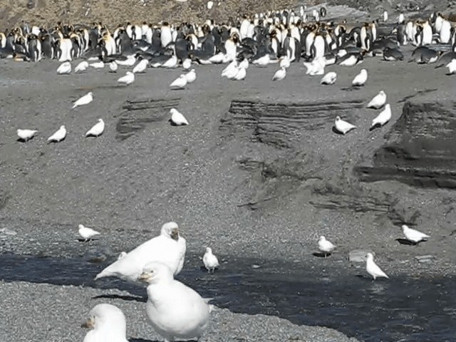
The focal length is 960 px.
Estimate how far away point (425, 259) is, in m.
14.531
